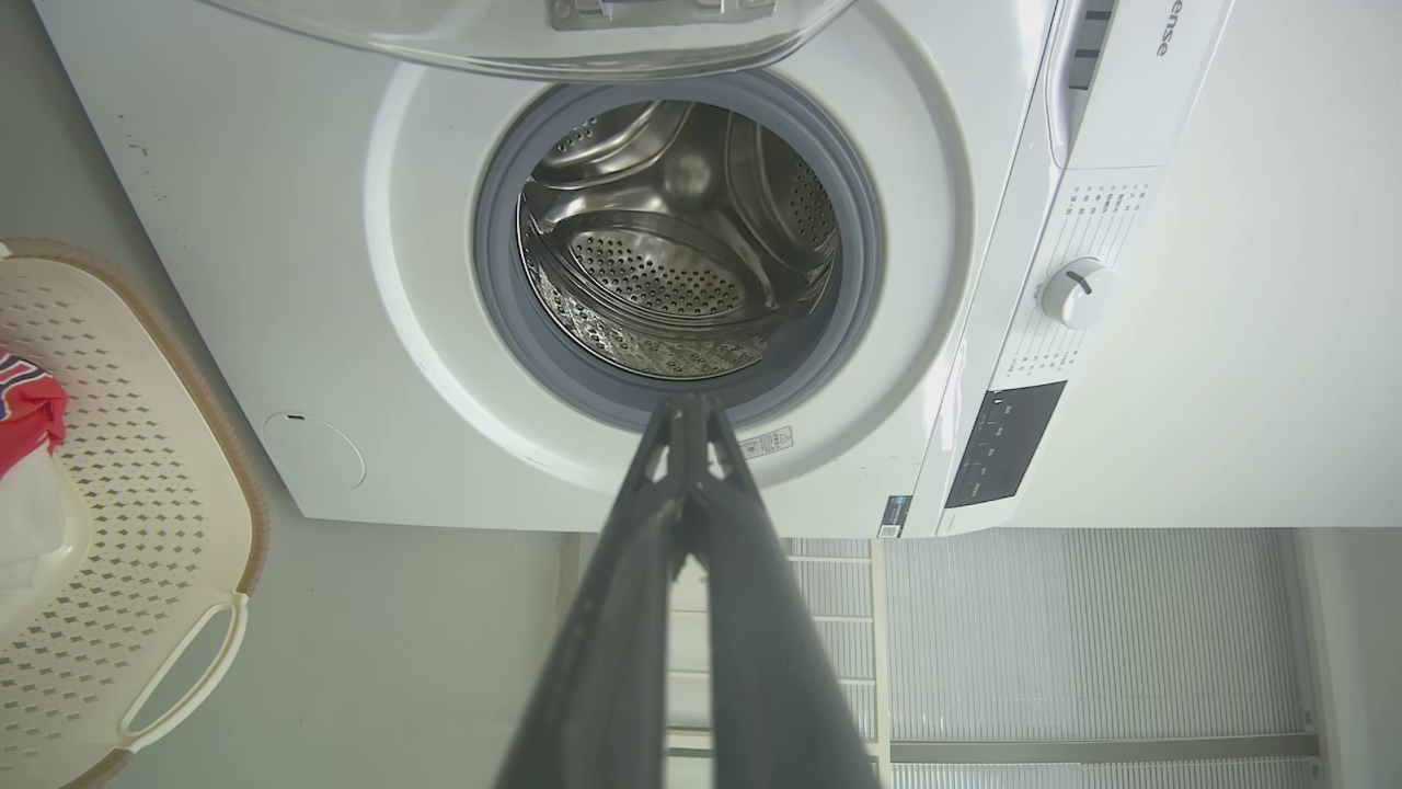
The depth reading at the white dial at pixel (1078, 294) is 429 mm.
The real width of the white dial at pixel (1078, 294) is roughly 58 mm.
